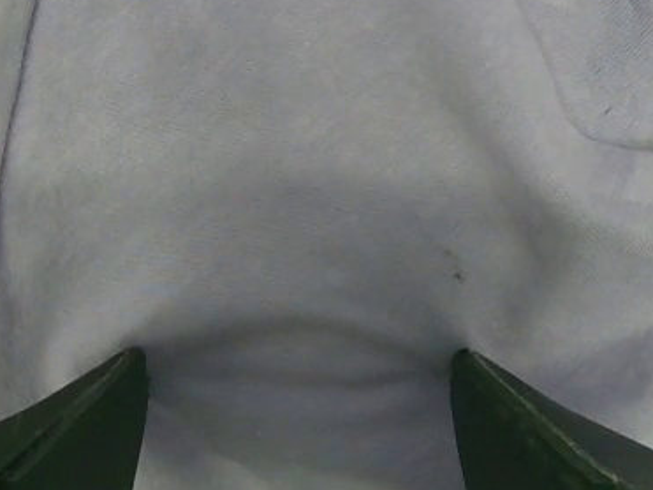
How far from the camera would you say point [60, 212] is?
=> About 5.6in
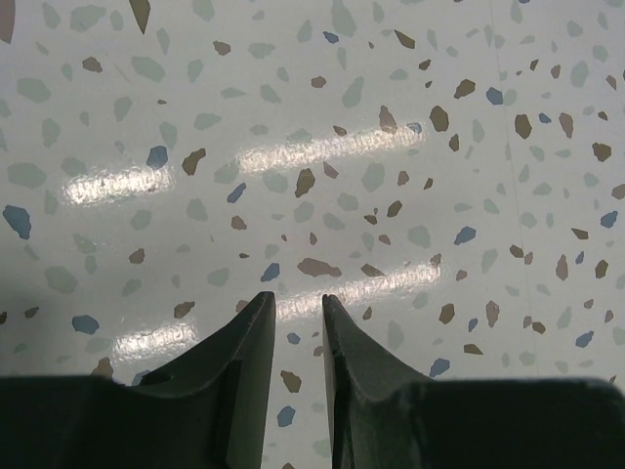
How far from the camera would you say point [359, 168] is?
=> About 10.5in
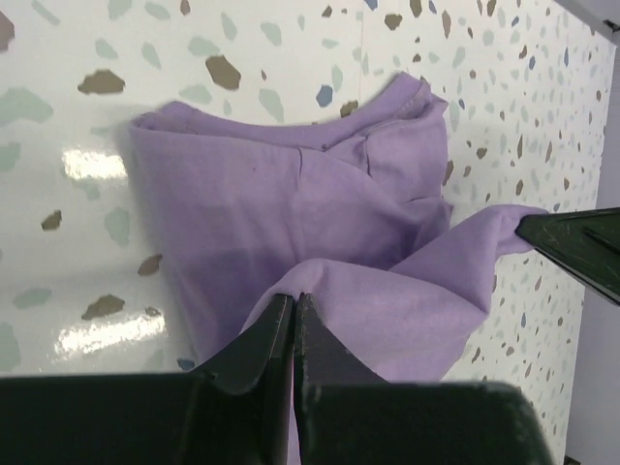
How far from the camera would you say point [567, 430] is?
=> About 26.5in
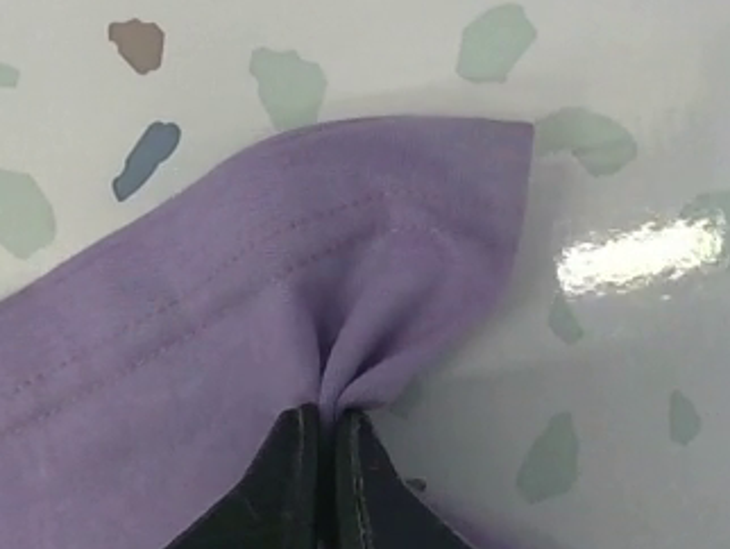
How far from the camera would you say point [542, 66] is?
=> About 5.9in
